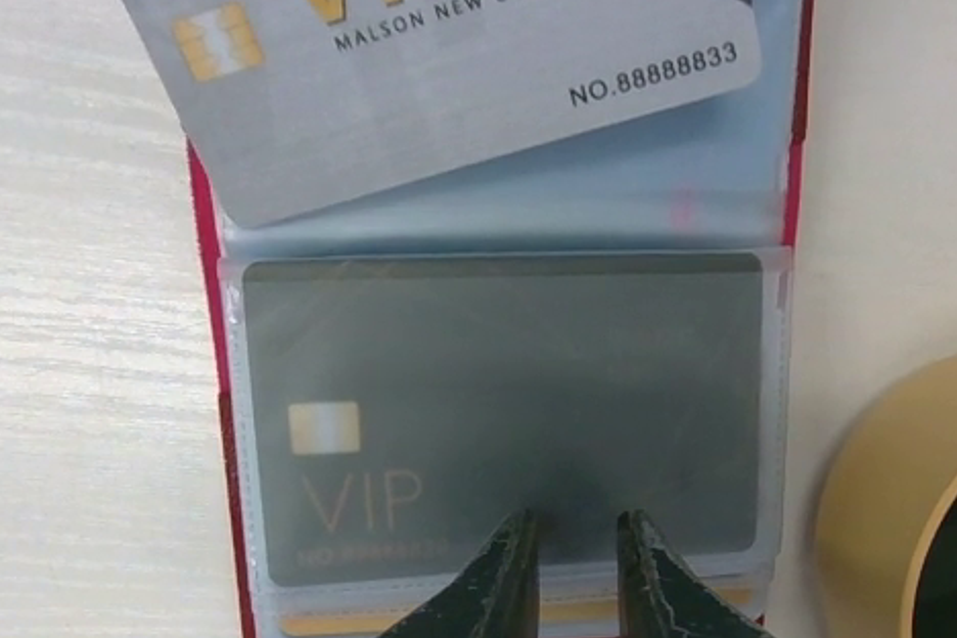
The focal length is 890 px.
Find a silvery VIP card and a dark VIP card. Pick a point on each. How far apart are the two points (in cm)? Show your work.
Silvery VIP card: pixel (375, 56), depth ≈ 13.2 cm
Dark VIP card: pixel (483, 387), depth ≈ 14.5 cm
Difference across the image ≈ 5.1 cm
Depth difference = 14.5 − 13.2 = 1.3 cm
Distance = √(difference across the image² + depth difference²) = √(5.1² + 1.3²) = 5.3 cm
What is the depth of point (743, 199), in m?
0.152
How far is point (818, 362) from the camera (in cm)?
17.6
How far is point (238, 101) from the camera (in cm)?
13.1
